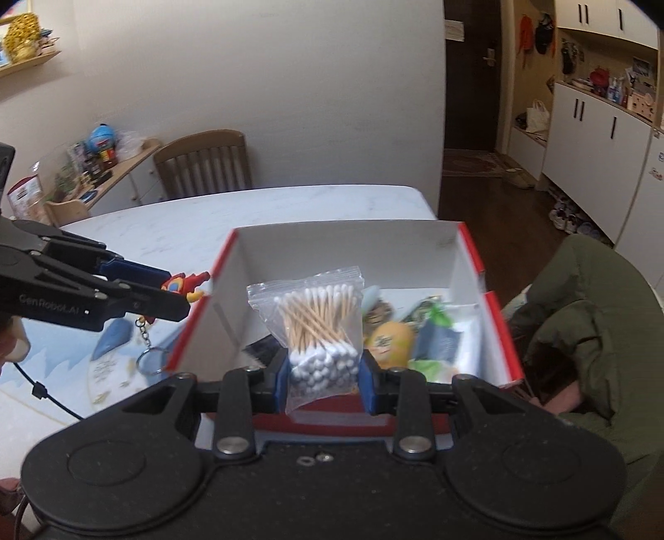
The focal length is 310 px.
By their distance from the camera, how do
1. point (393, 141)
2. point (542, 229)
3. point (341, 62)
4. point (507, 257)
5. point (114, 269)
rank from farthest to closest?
point (542, 229) → point (507, 257) → point (393, 141) → point (341, 62) → point (114, 269)

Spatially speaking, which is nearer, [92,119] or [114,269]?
[114,269]

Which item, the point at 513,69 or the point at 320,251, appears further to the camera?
the point at 513,69

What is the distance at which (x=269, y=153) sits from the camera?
4.075 ft

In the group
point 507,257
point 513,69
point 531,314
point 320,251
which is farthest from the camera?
point 513,69

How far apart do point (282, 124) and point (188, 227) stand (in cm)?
79.5

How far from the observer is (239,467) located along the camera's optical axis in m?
0.050

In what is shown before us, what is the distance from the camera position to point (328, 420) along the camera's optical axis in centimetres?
23.8

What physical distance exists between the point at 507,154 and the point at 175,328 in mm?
3149

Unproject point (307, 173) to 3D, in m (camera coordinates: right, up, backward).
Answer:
(-0.082, 0.492, -1.307)

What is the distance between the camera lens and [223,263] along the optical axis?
1.067 feet

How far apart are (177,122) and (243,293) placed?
3.838 feet

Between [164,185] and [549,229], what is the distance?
2306 mm

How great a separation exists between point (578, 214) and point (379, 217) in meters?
2.033

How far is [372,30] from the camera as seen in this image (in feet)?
2.861

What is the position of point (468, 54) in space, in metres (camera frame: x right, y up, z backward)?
(1.268, 2.046, -1.964)

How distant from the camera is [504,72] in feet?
6.452

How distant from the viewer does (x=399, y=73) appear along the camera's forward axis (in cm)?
99.2

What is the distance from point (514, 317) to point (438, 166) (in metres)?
0.924

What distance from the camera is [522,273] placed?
142.1 centimetres

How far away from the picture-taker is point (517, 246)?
1.580 metres

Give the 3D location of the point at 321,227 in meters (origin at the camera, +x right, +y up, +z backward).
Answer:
(-0.005, 0.066, -0.353)

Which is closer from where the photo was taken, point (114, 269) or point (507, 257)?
point (114, 269)
